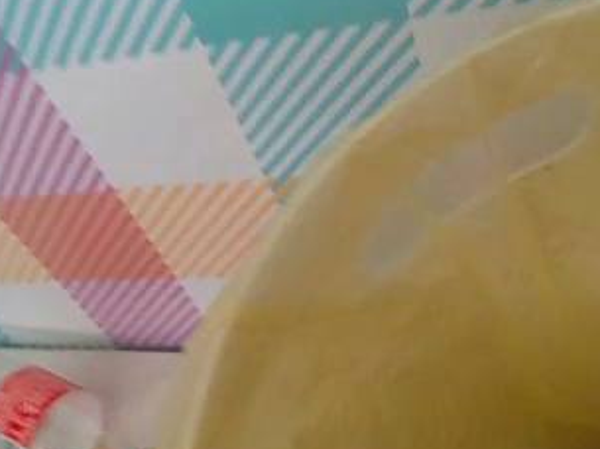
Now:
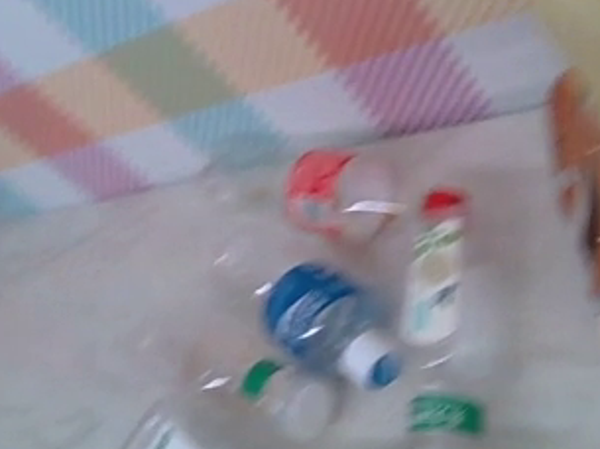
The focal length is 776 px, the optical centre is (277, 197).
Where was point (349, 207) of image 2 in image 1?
out of view
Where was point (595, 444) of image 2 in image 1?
out of view
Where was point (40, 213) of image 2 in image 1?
out of view
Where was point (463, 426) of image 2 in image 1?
out of view
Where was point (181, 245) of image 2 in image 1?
out of view
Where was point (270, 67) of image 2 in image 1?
out of view
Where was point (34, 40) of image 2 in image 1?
out of view
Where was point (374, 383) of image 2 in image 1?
out of view
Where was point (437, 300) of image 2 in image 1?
out of view
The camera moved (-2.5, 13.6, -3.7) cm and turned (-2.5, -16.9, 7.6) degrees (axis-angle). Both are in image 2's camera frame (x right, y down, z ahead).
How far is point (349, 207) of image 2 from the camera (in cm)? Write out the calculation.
Match in image 1: out of view, so can't triangulate
Depth by eye ≈ 52.8 cm
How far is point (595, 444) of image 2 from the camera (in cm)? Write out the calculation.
Match in image 1: out of view, so can't triangulate
Depth by eye ≈ 39.7 cm
